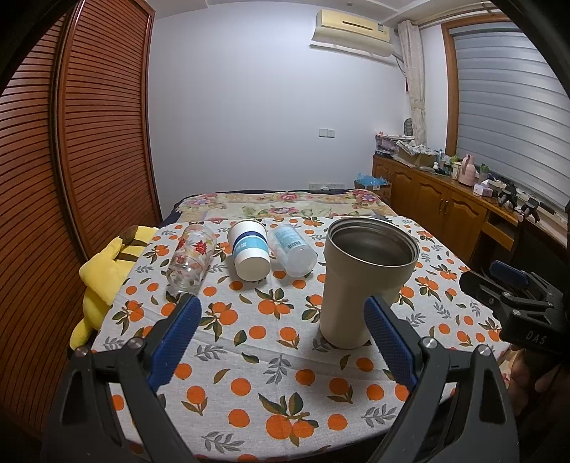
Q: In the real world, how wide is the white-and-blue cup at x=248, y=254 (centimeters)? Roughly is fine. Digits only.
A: 6
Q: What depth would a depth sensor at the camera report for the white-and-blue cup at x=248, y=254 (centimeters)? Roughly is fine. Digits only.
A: 31
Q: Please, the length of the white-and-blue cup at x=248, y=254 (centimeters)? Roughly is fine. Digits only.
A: 10
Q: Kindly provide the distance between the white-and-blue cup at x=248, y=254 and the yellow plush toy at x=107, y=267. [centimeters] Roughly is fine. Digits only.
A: 43
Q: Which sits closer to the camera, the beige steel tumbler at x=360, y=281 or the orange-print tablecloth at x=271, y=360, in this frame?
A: beige steel tumbler
